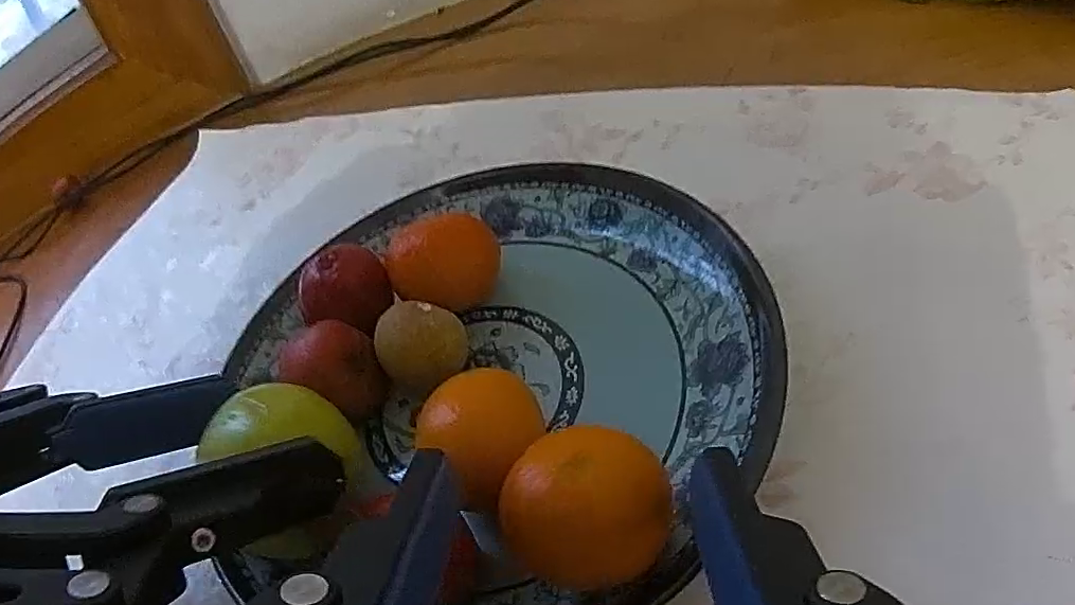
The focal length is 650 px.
Measured across, the orange near x=585, y=501 comes to 0.035 m.
The actual distance between the patterned plate near x=631, y=309 and the red fruit near x=343, y=281 is close to 0.088 m.
Between the orange near x=585, y=501 and the patterned plate, the more distant from the lens is the patterned plate.
